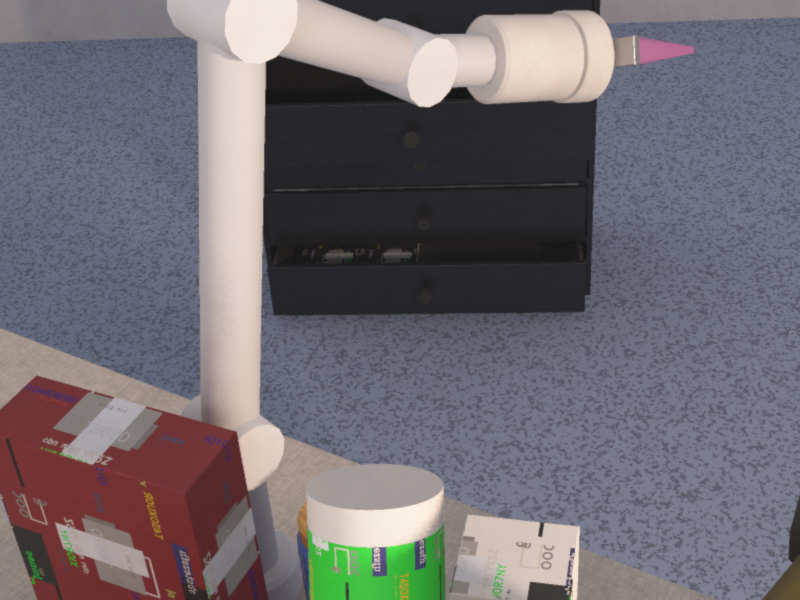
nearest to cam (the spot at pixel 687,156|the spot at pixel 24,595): spot at pixel 24,595
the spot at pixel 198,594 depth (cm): 78.5
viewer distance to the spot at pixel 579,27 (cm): 97.9
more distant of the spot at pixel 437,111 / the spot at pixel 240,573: spot at pixel 437,111
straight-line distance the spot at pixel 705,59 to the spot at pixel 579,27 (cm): 238.8
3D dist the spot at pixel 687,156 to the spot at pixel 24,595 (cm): 217.1
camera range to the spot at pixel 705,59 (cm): 323.6
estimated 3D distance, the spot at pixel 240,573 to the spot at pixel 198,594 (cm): 3.9
